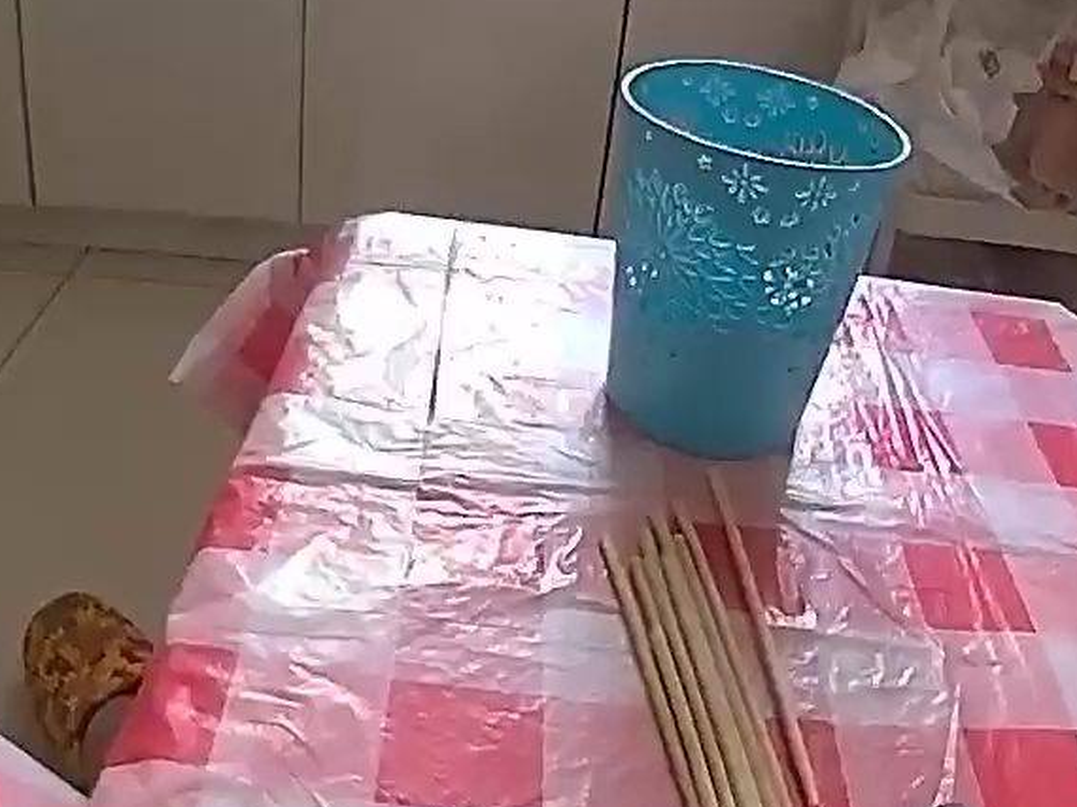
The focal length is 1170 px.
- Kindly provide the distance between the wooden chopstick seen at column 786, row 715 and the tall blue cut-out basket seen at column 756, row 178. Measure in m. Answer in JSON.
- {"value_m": 0.210}
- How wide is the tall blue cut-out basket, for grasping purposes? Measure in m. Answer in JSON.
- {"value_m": 0.112}
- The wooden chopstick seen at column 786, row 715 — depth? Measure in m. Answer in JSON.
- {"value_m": 0.409}
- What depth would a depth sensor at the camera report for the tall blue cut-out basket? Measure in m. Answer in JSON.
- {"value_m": 0.442}
